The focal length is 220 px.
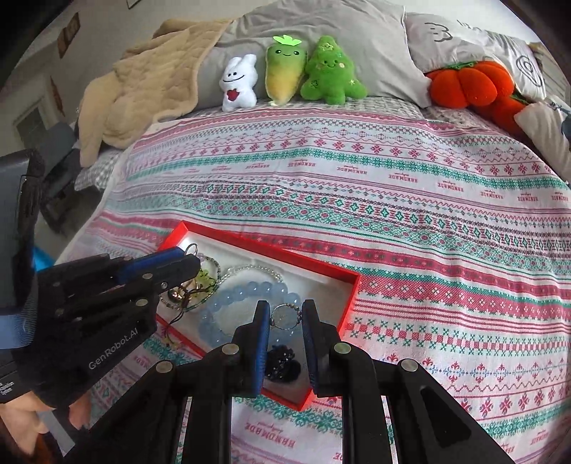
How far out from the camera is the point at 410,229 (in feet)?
0.685

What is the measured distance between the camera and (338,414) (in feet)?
0.408

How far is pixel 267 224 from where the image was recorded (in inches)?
9.23

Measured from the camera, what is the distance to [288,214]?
232 mm

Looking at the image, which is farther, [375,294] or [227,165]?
[227,165]

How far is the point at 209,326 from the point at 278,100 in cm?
55.8

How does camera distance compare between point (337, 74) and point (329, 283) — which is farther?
point (337, 74)

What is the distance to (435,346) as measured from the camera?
0.434 feet

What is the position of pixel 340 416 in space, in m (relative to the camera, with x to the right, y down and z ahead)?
(0.039, 0.119, 0.123)

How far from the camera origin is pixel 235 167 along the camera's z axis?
334mm

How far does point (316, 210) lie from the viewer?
0.756ft

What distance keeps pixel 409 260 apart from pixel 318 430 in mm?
163

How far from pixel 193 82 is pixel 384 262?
778mm

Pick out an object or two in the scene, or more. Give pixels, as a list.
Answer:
- beige blanket (143,79)
- chair (57,178)
- small silvery beaded ring (284,316)
- blue bracelet (246,291)

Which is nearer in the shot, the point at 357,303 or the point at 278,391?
the point at 278,391

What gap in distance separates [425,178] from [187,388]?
0.320 meters

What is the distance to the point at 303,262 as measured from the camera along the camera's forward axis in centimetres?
15.6

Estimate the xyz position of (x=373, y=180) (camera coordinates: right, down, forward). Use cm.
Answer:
(11.3, -9.3, 26.0)
